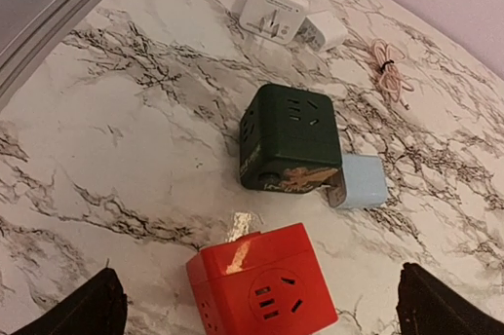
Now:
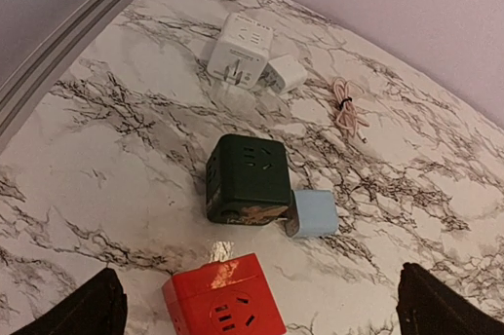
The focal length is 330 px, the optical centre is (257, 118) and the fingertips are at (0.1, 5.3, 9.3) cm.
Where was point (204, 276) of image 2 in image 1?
[241, 250]
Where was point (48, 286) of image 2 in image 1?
[49, 261]
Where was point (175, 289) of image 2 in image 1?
[205, 266]
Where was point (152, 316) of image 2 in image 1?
[173, 300]
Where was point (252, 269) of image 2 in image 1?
[300, 242]
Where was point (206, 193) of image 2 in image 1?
[239, 154]
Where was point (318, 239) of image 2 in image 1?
[363, 211]
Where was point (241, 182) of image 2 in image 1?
[285, 138]
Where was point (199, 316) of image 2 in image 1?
[234, 299]
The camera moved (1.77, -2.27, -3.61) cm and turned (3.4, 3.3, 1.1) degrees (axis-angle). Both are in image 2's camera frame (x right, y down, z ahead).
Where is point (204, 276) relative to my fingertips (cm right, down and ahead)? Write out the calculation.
Match in image 1: (241, 250)
Lens distortion: too large to triangulate
Depth ~ 18.3 cm
Right of the camera ~ -3.2 cm
Down from the camera ~ 9.6 cm
Offset = (right, down, depth) - fingertips = (-3.2, 9.6, 18.3) - (0.1, 5.3, 9.3) = (-3.3, 4.3, 9.0) cm
If I closed now, would that point be between the fingertips? no
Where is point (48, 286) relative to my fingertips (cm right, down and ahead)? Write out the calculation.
Match in image 1: (49, 261)
Lens distortion: too large to triangulate
Depth ~ 18.3 cm
Right of the camera ~ -15.1 cm
Down from the camera ~ 12.1 cm
Offset = (right, down, depth) - fingertips = (-15.1, 12.1, 18.3) - (0.1, 5.3, 9.3) = (-15.2, 6.8, 9.0) cm
If I closed now, would that point be between the fingertips? no
